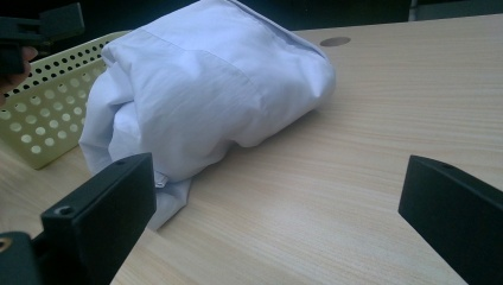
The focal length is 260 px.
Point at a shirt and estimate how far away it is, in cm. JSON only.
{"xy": [208, 89], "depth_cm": 17.9}
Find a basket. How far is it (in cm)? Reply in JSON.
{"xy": [40, 107], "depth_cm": 28.6}
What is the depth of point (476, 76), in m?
0.24
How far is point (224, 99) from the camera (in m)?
0.18
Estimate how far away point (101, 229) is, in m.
0.06
